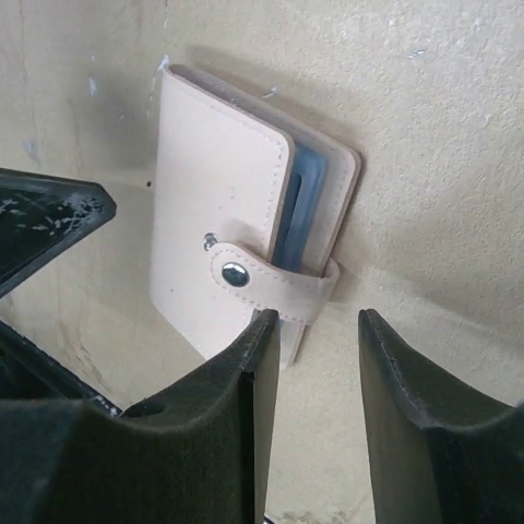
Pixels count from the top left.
- pointing line of jaws within 2 cm of the card holder at (228, 137)
Write 1 for yes and 0 for no.
- 0
- Given the gripper's current pointing direction, how far ahead of the fingertips is the card holder at (228, 137)?
- 4.6 cm
